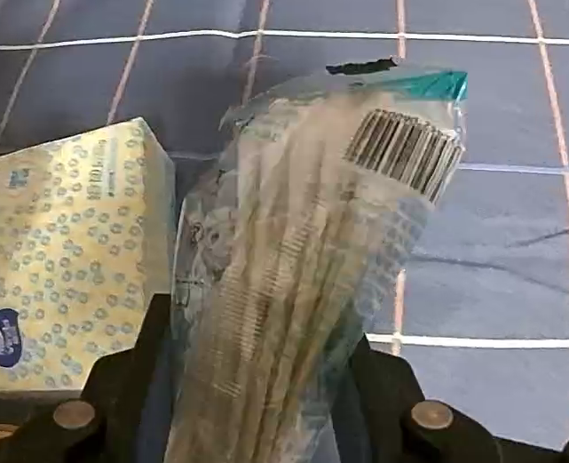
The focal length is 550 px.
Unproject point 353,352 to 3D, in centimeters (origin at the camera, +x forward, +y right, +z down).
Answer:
(9.6, 1.2, 2.2)

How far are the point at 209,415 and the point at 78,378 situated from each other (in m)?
0.12

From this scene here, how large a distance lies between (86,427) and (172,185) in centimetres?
21.5

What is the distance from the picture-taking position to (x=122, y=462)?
0.237 feet

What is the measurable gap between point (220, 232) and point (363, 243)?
0.03 m

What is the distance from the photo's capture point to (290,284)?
0.10m

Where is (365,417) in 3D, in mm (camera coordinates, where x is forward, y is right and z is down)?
(82, 13, 29)

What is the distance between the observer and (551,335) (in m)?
0.23

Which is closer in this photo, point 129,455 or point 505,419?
point 129,455

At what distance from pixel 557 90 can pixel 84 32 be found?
0.32 m

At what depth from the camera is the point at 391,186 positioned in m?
0.10

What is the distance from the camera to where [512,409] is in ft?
0.72

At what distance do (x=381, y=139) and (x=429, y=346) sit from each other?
16.0 centimetres

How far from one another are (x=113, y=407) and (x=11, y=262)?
0.579ft

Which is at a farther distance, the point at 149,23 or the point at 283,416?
the point at 149,23

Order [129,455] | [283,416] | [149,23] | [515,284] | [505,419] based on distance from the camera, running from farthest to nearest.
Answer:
1. [149,23]
2. [515,284]
3. [505,419]
4. [283,416]
5. [129,455]

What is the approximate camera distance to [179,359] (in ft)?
0.35

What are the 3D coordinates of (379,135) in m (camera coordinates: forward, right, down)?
(0.101, 0.018, -0.018)

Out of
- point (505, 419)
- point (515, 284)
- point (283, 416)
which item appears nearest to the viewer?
point (283, 416)

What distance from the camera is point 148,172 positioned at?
0.806ft

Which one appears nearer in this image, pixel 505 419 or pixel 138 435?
pixel 138 435

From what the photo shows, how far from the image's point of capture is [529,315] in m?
0.23

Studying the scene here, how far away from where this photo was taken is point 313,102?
0.360 feet
